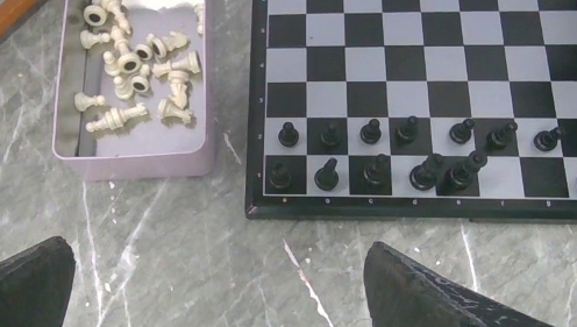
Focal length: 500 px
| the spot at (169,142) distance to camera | 16in. |
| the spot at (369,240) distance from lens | 15in. |
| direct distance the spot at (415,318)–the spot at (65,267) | 4in. |
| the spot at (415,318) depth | 4in. |
